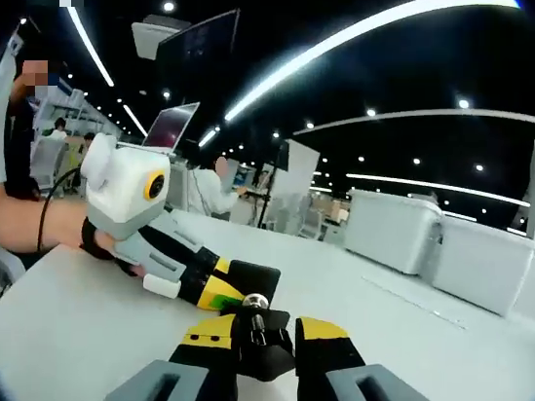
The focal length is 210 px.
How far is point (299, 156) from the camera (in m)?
4.450
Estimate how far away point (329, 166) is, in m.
5.137
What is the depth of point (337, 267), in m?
0.502
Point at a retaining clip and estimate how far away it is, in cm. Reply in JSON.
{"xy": [255, 303], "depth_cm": 15.2}
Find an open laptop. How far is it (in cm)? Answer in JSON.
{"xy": [171, 127], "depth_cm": 76.7}
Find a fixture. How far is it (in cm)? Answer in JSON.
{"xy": [252, 275], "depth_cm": 18.5}
